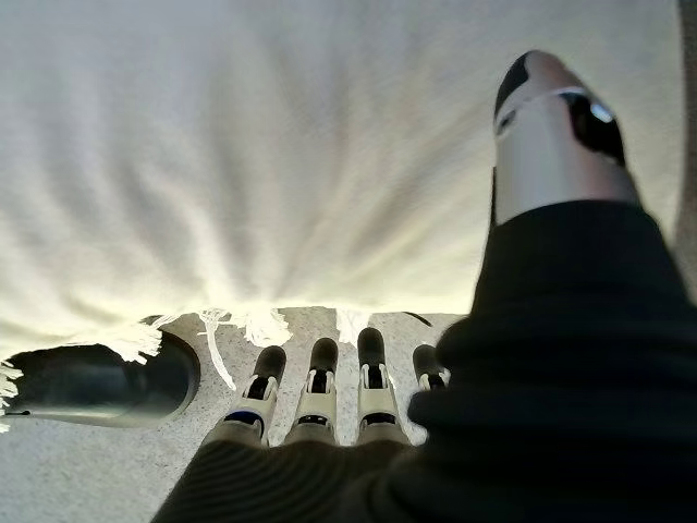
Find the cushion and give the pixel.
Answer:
(272, 143)

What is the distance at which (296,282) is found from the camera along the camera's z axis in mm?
202

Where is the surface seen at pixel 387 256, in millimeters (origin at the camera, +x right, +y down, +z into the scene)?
(26, -8, 207)

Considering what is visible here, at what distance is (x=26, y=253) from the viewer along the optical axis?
188mm

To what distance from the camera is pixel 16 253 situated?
0.614ft

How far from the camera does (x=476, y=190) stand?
20.5cm

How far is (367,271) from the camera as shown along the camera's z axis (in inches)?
8.12

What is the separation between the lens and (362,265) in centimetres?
20.5

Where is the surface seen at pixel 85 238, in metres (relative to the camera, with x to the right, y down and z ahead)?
(-0.147, -0.018, 0.192)

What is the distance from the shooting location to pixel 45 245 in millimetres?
189

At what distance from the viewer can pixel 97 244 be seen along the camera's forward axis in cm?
19.4
